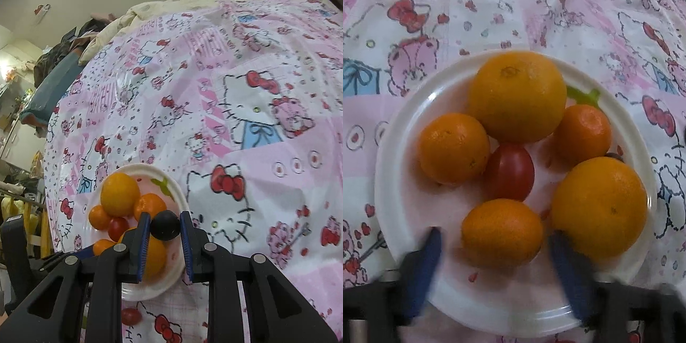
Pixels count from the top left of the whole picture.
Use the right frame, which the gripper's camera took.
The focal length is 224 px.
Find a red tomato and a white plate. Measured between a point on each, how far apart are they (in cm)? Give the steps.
Red tomato: at (511, 172), depth ≈ 12.9 cm
White plate: at (400, 176), depth ≈ 12.3 cm
Offset across the image ≈ 6.5 cm
Depth offset = 12.9 - 12.3 = 0.6 cm
Straight-line distance = √(offset across the image² + depth offset²) = √(6.5² + 0.6²) = 6.5 cm
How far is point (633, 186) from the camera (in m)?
0.109
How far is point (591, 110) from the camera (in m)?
0.141
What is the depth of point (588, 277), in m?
0.075
